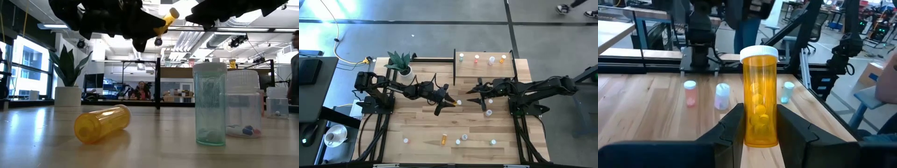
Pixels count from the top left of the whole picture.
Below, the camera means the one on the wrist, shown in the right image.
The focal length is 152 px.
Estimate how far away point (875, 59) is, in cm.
387.0
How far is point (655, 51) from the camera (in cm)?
59.8
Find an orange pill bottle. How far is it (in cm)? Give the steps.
Pixel: (759, 97)
Opposite edges: (759, 45), (759, 147)
Apparent size = 147 - 45 = 102 px
True size ≈ 6.3 cm
Depth = focal length * true size / apparent size = 152 * 6.3 / 102 = 9.4 cm
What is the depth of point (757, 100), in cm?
9.3
